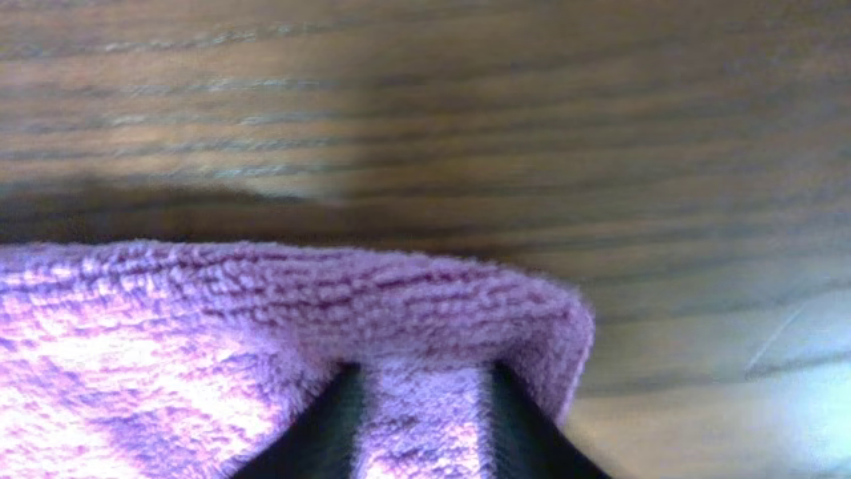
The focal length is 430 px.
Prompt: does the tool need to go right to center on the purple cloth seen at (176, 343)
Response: no

